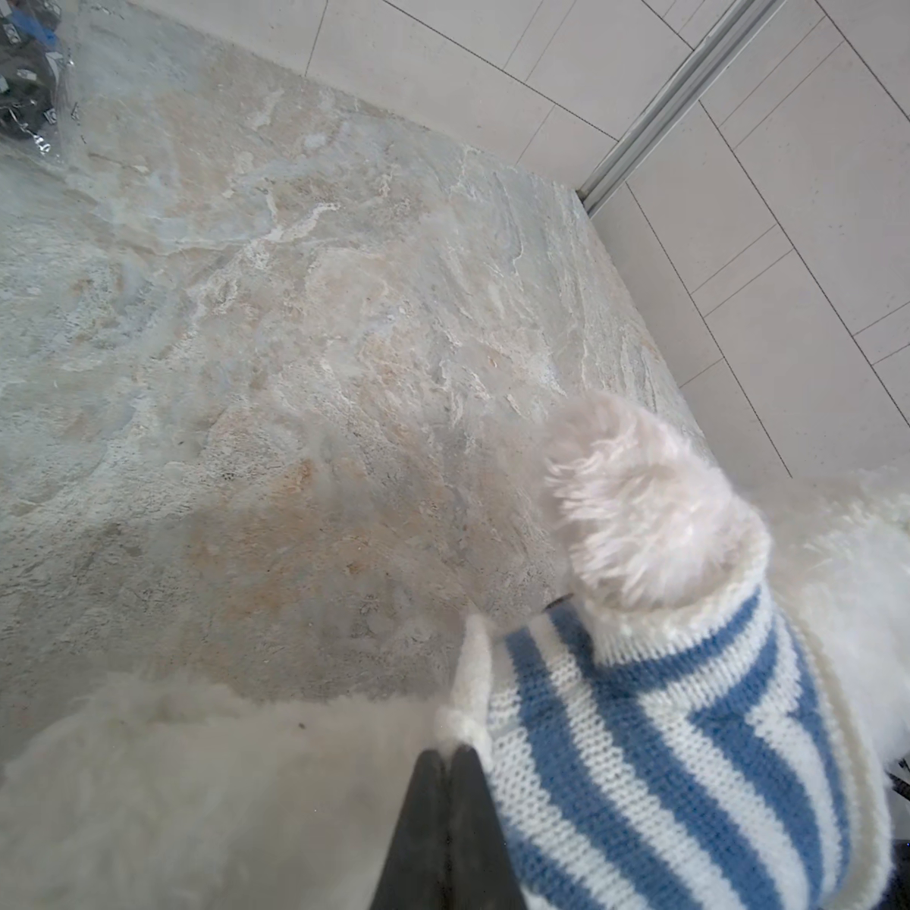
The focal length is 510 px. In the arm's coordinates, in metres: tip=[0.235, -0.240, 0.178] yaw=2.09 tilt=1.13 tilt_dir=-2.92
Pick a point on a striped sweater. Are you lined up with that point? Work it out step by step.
Striped sweater: pixel (649, 731)
Going straight down, the gripper lands at: (441, 779)
Error right in the image: about 0.026 m
Error up in the image: about 0.005 m
Image right, in the arm's axes = (cos(yaw), sin(yaw)) = (cos(2.09), sin(2.09)) = (-0.496, 0.868)
Image up, in the arm's axes = (-sin(yaw), cos(yaw)) = (-0.868, -0.496)
Move = error right * image right + error up * image up = 0.026 * (-0.496, 0.868) + 0.005 * (-0.868, -0.496) = (-0.017, 0.020) m
Target = tip + move = (0.235, -0.240) + (-0.017, 0.020) = (0.218, -0.220) m
Distance to move = sqrt((-0.017)^2 + 0.020^2) = 0.026 m
Lined up (within 0.02 m)? 0.026 >= 0.02, so no
